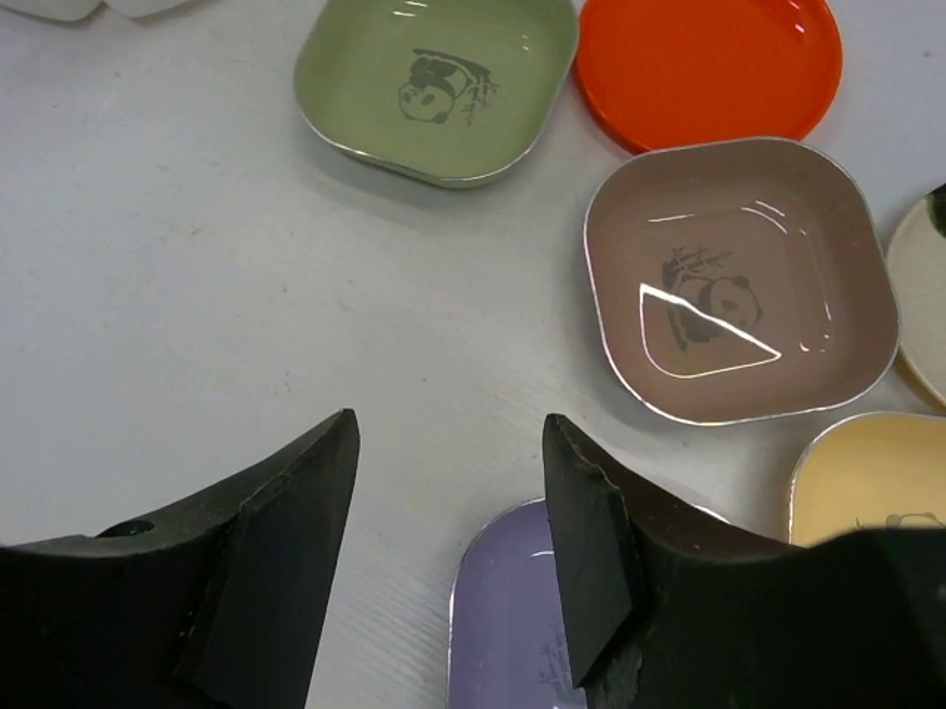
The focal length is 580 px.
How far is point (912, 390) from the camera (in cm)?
29.9
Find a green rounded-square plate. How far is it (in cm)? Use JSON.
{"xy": [436, 81], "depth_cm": 34.9}
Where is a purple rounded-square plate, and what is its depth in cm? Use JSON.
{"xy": [503, 635], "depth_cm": 28.1}
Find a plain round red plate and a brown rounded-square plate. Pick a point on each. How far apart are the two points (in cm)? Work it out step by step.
Plain round red plate: at (710, 59), depth: about 33.8 cm
Brown rounded-square plate: at (739, 281), depth: about 31.5 cm
Difference across the image: about 13.4 cm
Depth difference = 33.8 - 31.5 = 2.3 cm
Distance = sqrt(difference across the image^2 + depth difference^2) = sqrt(13.4^2 + 2.3^2) = 13.6 cm
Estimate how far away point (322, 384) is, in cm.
31.3
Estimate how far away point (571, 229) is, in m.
0.326
